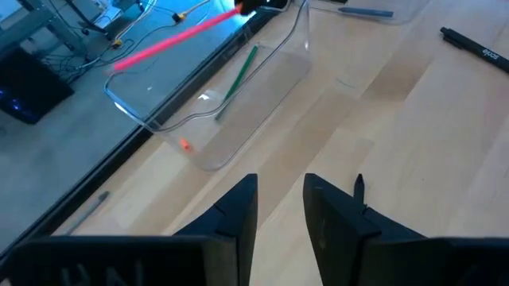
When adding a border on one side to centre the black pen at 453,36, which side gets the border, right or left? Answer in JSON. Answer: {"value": "right"}
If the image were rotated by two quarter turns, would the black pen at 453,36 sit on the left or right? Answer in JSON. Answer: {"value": "left"}
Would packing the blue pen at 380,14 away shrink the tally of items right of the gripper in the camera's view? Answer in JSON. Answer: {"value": "yes"}
